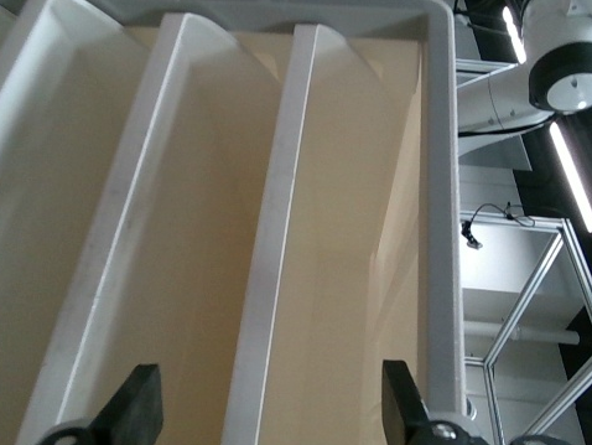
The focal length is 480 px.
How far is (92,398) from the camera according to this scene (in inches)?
7.25

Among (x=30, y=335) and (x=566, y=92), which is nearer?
(x=30, y=335)

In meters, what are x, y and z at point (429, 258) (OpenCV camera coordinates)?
(0.049, 0.013, 0.175)

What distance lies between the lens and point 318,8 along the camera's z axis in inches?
9.09

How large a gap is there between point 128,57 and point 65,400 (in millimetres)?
178

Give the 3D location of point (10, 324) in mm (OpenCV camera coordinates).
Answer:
(-128, 46, 219)

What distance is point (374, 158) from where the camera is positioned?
1.012 feet

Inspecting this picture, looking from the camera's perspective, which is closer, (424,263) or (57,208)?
(424,263)

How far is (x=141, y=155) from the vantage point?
20.2 centimetres

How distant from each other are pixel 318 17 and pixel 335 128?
0.226 ft

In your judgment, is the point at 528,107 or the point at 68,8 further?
the point at 528,107

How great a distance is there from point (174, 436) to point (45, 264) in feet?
0.35

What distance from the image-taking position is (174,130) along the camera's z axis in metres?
0.23

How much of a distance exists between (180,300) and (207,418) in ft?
0.26

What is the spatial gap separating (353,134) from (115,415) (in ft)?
0.69

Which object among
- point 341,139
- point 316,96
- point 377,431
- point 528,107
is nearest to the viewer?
point 316,96

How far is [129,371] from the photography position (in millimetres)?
205

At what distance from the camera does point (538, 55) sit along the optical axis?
1.978 ft

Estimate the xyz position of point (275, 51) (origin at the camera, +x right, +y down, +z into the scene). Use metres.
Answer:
(-0.011, -0.091, 0.252)

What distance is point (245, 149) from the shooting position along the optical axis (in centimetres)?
30.0

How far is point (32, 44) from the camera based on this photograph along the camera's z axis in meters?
0.23

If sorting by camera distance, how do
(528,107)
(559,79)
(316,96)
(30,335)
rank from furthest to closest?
(528,107) → (559,79) → (316,96) → (30,335)

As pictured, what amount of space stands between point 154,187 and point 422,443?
156 mm
